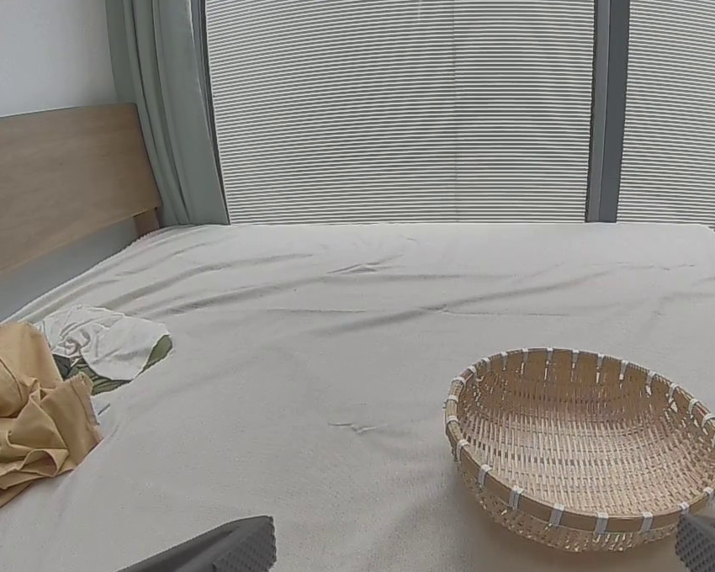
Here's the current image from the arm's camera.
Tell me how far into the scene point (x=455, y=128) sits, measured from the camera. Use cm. 140.1
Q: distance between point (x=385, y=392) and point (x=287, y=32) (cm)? 136.4
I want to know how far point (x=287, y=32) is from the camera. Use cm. 143.3
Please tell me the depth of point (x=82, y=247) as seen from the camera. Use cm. 139.7
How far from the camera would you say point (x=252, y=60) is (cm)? 149.5
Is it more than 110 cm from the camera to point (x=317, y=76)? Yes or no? Yes
